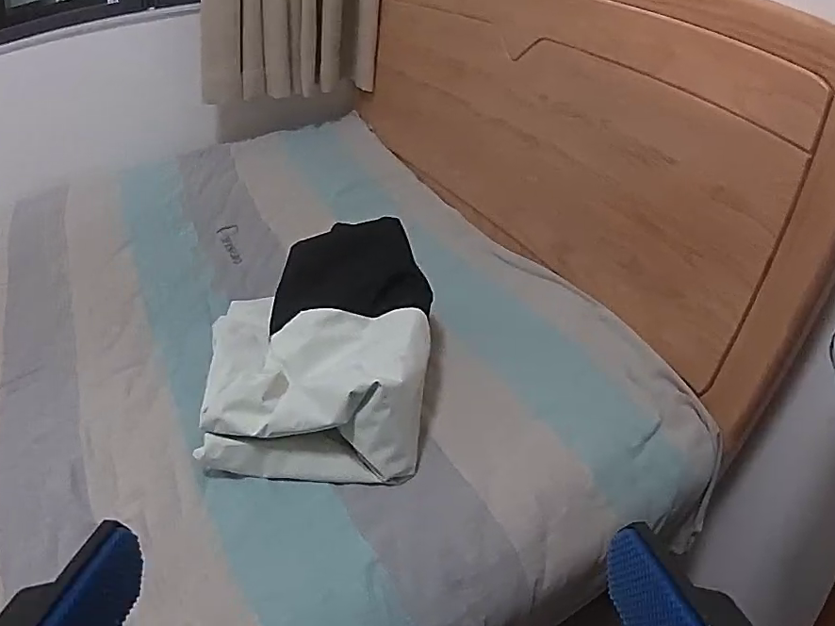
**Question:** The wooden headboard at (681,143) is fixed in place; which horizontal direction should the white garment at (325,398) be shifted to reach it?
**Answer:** right

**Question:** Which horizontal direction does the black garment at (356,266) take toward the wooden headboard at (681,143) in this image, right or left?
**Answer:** right

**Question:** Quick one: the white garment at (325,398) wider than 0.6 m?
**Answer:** no

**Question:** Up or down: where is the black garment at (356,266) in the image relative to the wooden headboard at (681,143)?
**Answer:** down

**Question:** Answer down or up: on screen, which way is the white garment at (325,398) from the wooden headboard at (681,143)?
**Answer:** down

